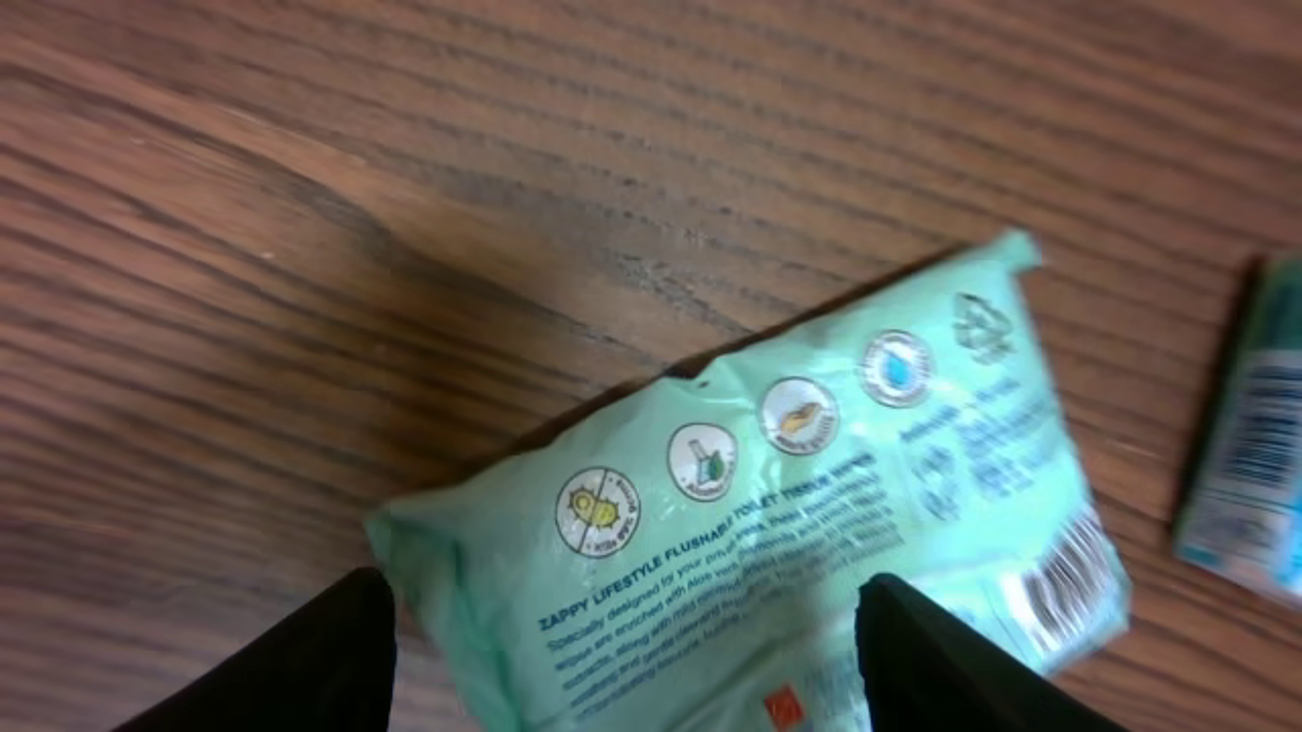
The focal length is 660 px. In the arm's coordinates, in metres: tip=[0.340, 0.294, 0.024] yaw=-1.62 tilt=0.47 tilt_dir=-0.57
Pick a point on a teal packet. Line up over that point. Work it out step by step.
Teal packet: pixel (631, 576)
Spot straight below the gripper: (631, 586)
Gap right in the image ≈ 0.000 m
Gap up in the image ≈ 0.001 m
Image right, in the arm's axes = (cos(yaw), sin(yaw)) = (cos(-1.62), sin(-1.62)) = (-0.049, -0.999)
Image up, in the arm's axes = (-sin(yaw), cos(yaw)) = (0.999, -0.049)
Move = gap right × image right + gap up × image up = 0.000 × (-0.049, -0.999) + 0.001 × (0.999, -0.049) = (0.001, 0.000) m
Goal = tip + move = (0.340, 0.294) + (0.001, 0.000) = (0.341, 0.294) m
Distance to move = √(0.001² + 0.000²) = 0.001 m
Lined up already (within 0.02 m)? 0.001 < 0.02, so yes
